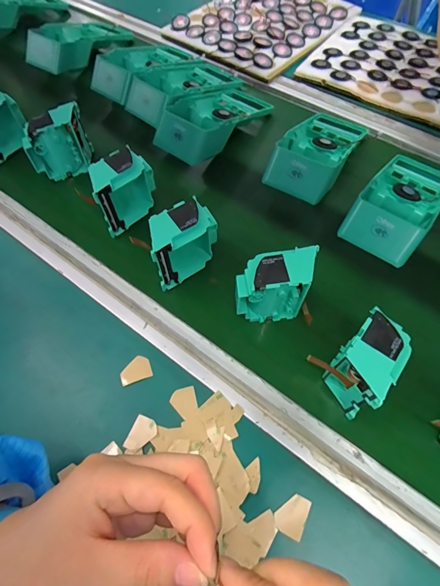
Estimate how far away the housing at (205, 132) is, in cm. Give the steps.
Edges: (153, 142), (272, 106)
Physical size ≈ 18.2 cm
Apparent size = √((272 − 153)² + (142 − 106)²) = 124 px
Focal length ≈ 340 px
Depth = focal length × physical size ÷ apparent size = 340 × 18.2 ÷ 124 = 49.9 cm
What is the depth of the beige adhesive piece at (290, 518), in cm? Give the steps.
Edges: (298, 494), (284, 535)
Physical size ≈ 3.4 cm
Apparent size = √((298 − 284)² + (535 − 494)²) = 43 px
Depth = focal length × physical size ÷ apparent size = 340 × 3.4 ÷ 43 = 26.9 cm
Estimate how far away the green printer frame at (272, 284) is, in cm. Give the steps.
Edges: (235, 282), (312, 282)
Physical size ≈ 7.6 cm
Apparent size = 312 − 235 = 77 px
Depth = focal length × physical size ÷ apparent size = 340 × 7.6 ÷ 77 = 33.6 cm
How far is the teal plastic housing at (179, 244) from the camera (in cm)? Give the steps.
Edges: (151, 257), (217, 225)
Physical size ≈ 7.9 cm
Apparent size = √((217 − 151)² + (257 − 225)²) = 73 px
Depth = focal length × physical size ÷ apparent size = 340 × 7.9 ÷ 73 = 36.8 cm
